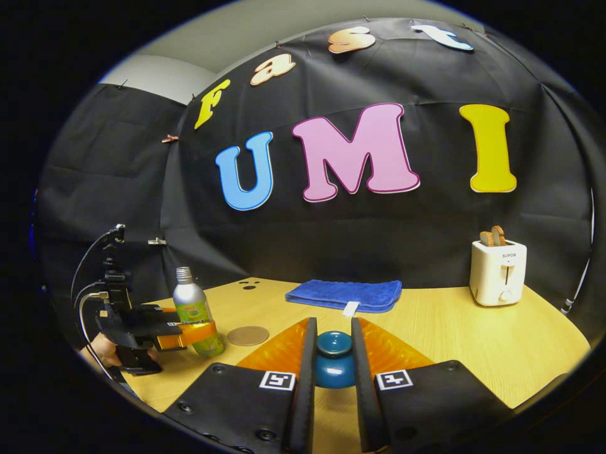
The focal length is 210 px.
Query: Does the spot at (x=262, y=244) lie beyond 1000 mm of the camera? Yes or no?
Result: no
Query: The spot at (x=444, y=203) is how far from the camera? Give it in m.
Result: The depth is 0.471 m.
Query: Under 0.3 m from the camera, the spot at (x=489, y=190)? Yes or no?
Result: no
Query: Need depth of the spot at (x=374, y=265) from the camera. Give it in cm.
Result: The camera is 62.4 cm from the spot at (x=374, y=265).
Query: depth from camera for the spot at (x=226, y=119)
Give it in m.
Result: Roughly 0.851 m from the viewpoint.
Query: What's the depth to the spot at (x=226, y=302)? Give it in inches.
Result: Roughly 25.9 in.
